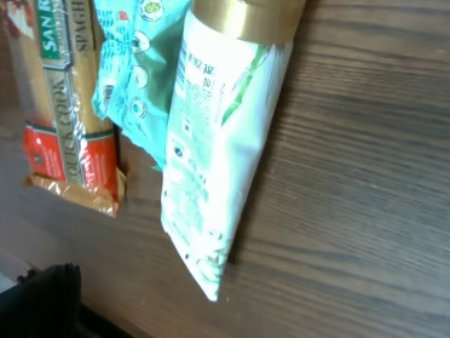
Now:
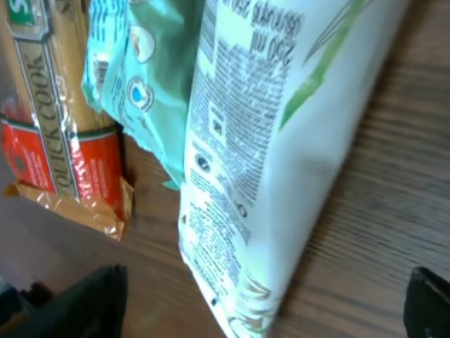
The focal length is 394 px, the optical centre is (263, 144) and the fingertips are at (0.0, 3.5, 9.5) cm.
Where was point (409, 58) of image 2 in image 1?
[299, 87]
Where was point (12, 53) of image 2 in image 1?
[41, 77]
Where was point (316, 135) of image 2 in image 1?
[241, 131]
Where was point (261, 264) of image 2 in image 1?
[216, 215]
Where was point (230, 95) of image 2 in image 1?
[193, 109]
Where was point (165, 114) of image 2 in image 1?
[154, 121]
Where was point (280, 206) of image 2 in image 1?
[224, 174]
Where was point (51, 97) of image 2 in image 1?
[68, 109]
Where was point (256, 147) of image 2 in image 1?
[208, 139]
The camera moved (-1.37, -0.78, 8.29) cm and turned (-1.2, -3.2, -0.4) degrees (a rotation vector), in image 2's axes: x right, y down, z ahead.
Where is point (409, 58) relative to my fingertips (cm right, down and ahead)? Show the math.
In image 1: (299, 87)
Lens distortion: small
With the camera's turn undone = (299, 87) rotated by (1.2, 3.2, 0.4) degrees = (322, 78)
Disparity in x = 322 − 409 = -87 px
Pixels from centre = 322 − 263 = 59 px
Depth = (focal length × move right − pixels from centre × move ahead) ÷ disparity = (394 × (-1.37) − 59 × 8.29) ÷ (-87) = (-539.78 − 489.11) ÷ (-87) = -1028.89 ÷ (-87) = 11.8 cm
Right of the camera = (x − centre x) × depth ÷ focal length = (409 − 263) × 11.8 ÷ 394 = 4.4 cm
Down from the camera = (y − centre y) × depth ÷ focal length = (58 − 144) × 11.8 ÷ 394 = -2.6 cm
From the fingertips = (right, down, depth) − fingertips = (4.4, -2.6, 11.8) − (0.0, 3.5, 9.5) = (4.4, -6.1, 2.3) cm
If I closed now, would that point be between the fingertips? no
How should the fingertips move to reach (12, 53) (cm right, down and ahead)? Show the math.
In image 1: (41, 77)
Lens distortion: small
With the camera's turn undone = (41, 77) rotated by (1.2, 3.2, 0.4) degrees = (69, 69)
Disparity in x = 69 − 12 = 57 px
Pixels from centre = 69 − 263 = -194 px
Depth = (focal length × move right − pixels from centre × move ahead) ÷ disparity = (394 × (-1.37) − (-194) × 8.29) ÷ 57 = (-539.78 − (-1608.26)) ÷ 57 = 1068.48 ÷ 57 = 18.7 cm
Right of the camera = (x − centre x) × depth ÷ focal length = (12 − 263) × 18.7 ÷ 394 = -11.9 cm
Down from the camera = (y − centre y) × depth ÷ focal length = (53 − 144) × 18.7 ÷ 394 = -4.3 cm
From the fingertips = (right, down, depth) − fingertips = (-11.9, -4.3, 18.7) − (0.0, 3.5, 9.5) = (-11.9, -7.8, 9.2) cm
If I closed now, would that point be between the fingertips? no
